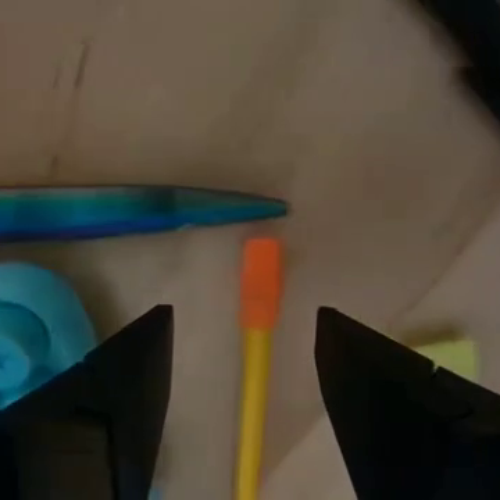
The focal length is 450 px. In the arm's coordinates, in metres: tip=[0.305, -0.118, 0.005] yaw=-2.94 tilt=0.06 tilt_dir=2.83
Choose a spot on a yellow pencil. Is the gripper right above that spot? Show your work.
Yellow pencil: pixel (253, 364)
Spot straight below the gripper: (244, 305)
Error right in the picture: about 0.003 m
Error up in the picture: about -0.021 m
Picture right, in the arm's axes = (cos(yaw), sin(yaw)) = (cos(-2.94), sin(-2.94)) = (-0.980, -0.200)
Picture up, in the arm's axes = (-sin(yaw), cos(yaw)) = (0.200, -0.980)
Move = error right * picture right + error up * picture up = 0.003 * (-0.980, -0.200) + (-0.021) * (0.200, -0.980) = (-0.007, 0.020) m
Goal = tip + move = (0.305, -0.118) + (-0.007, 0.020) = (0.298, -0.098) m
Length of the move = sqrt((-0.007)^2 + 0.020^2) = 0.021 m
Lined up (within 0.02 m)? 0.021 >= 0.02, so no
